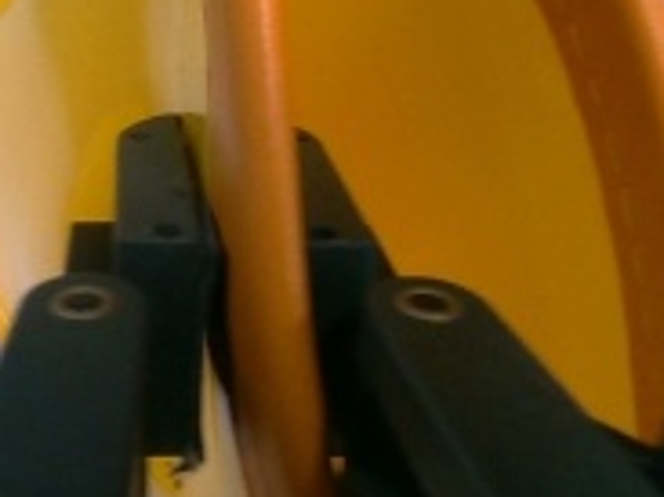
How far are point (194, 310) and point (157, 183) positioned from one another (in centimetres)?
1.9

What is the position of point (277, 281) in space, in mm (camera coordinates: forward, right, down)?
(84, -6, 3)

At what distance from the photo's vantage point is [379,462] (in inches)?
3.18

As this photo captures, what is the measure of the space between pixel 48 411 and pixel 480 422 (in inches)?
1.34

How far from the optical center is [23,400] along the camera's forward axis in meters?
0.061

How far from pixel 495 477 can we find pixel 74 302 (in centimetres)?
4.1

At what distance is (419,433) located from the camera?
0.069 m

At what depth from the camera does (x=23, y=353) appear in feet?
0.218

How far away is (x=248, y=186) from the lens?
3.27 inches

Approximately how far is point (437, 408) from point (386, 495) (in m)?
0.017

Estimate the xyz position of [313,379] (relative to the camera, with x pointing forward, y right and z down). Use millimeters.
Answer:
(85, -2, 14)

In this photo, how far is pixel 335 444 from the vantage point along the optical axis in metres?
0.088

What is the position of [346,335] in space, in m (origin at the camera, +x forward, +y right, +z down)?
(0.088, 0.001, 0.009)

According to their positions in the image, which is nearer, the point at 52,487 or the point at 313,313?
the point at 52,487

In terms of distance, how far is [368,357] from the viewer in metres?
0.079

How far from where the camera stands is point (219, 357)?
0.088 m

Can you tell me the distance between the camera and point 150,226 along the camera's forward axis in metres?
0.085
